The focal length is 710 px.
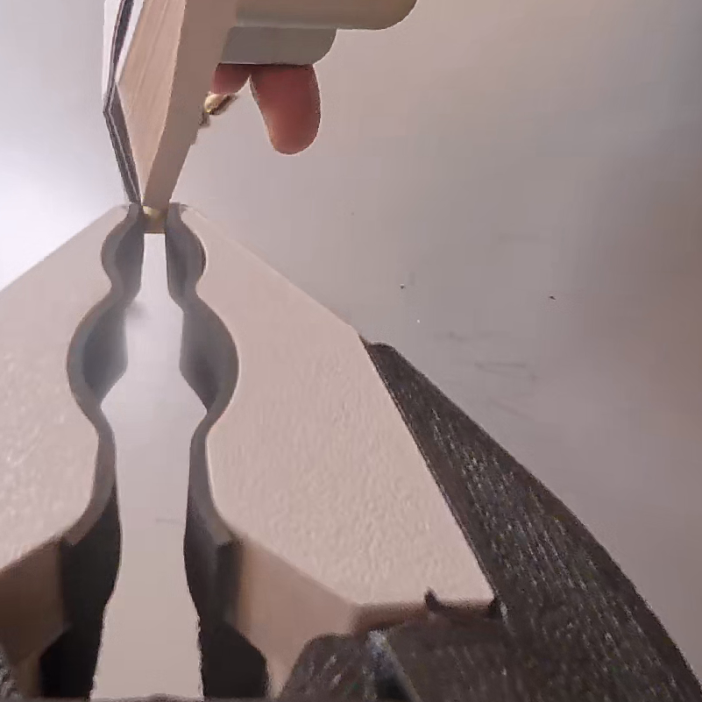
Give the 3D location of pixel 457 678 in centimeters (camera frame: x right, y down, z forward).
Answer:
(0.7, 2.7, 6.7)

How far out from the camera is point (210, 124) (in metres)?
0.281

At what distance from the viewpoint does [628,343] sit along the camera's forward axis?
0.676ft

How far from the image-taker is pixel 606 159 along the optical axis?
0.757ft

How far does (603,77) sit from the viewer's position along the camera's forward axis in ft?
0.798

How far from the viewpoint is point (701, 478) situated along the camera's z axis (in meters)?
0.190

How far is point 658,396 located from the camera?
0.200m

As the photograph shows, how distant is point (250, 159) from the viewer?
266 millimetres

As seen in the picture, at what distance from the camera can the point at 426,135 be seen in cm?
25.1

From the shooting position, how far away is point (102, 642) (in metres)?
0.200
